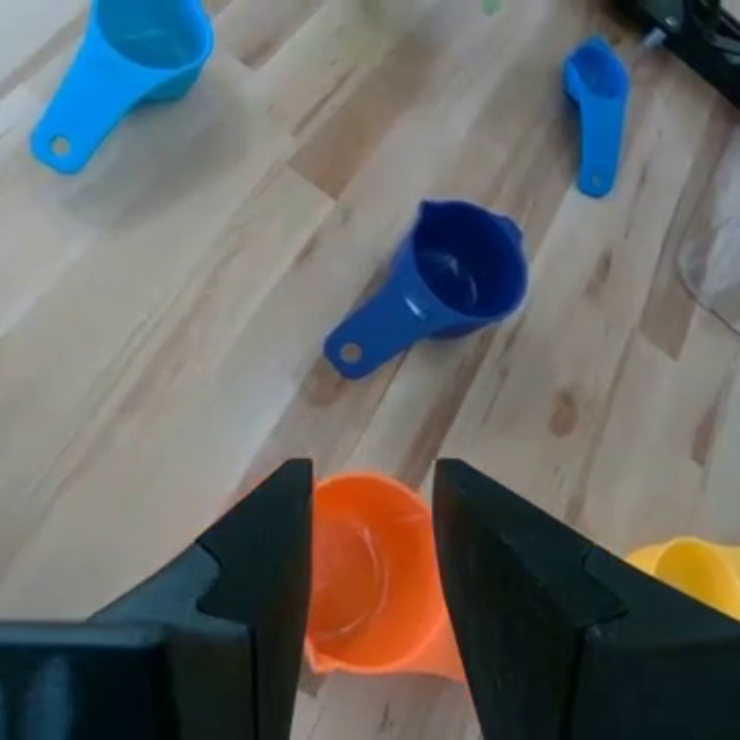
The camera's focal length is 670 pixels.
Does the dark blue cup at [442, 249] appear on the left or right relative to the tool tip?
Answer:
right
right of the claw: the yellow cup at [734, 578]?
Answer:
yes
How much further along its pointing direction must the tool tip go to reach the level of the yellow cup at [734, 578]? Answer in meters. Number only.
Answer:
0.224
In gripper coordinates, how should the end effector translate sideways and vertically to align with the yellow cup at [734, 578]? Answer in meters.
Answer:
0.229 right, then 0.186 down
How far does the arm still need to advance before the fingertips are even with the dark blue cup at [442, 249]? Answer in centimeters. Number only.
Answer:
32.0
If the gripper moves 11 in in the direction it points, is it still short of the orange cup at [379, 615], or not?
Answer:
no
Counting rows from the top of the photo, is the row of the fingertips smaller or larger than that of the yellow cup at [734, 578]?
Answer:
smaller
